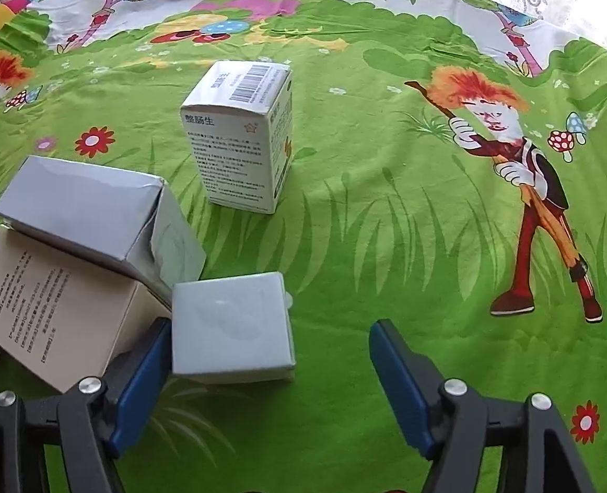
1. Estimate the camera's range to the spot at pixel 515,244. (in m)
0.174 m.
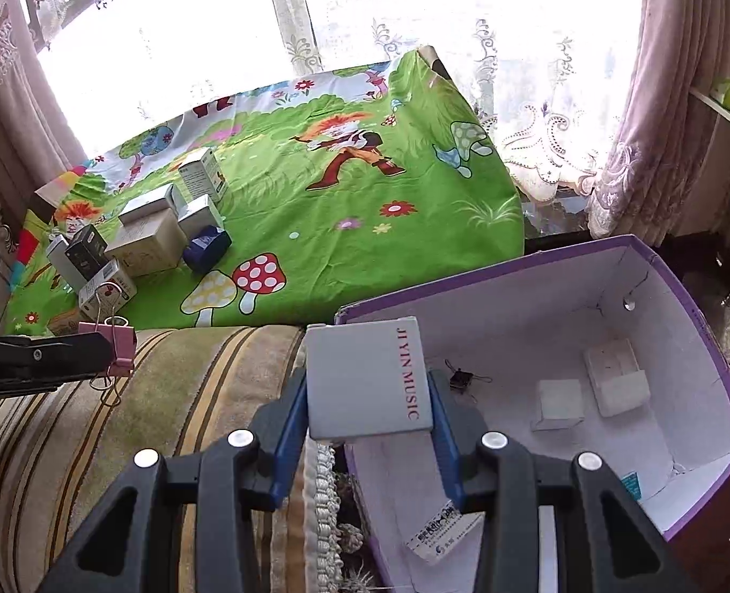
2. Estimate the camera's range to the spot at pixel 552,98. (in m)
0.681 m.
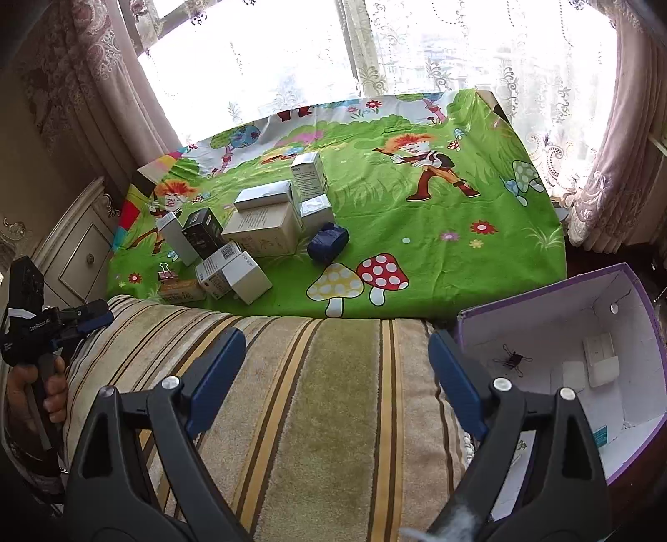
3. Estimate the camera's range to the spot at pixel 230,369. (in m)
0.091 m.
